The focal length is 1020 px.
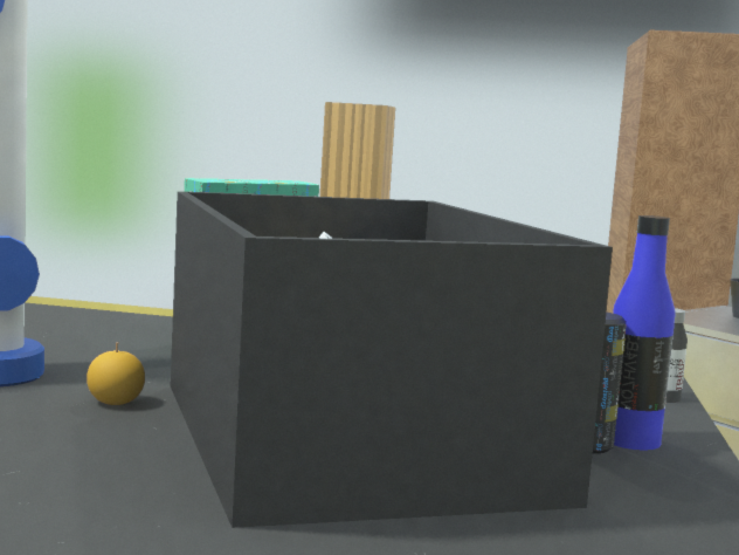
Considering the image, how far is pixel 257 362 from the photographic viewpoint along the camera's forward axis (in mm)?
749

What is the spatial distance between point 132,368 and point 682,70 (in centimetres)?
195.3

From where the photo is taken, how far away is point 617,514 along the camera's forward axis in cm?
84.7

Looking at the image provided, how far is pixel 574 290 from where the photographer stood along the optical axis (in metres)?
0.819

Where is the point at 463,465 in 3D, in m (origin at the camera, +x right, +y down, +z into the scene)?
(0.075, 0.150, 0.815)

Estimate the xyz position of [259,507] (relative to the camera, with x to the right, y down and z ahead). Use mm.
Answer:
(-84, 174, 768)

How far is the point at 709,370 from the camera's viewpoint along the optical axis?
1.946m

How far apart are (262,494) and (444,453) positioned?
5.84 inches

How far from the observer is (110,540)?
727mm

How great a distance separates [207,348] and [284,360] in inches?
6.11

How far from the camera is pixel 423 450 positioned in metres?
0.802

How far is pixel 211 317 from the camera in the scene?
0.873 m

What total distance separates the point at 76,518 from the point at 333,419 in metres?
0.207

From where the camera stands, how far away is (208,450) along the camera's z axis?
0.875 meters

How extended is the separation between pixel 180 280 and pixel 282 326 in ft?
1.137

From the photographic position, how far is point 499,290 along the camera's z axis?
799 mm

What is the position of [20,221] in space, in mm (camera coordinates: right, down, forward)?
(-381, -61, 1101)
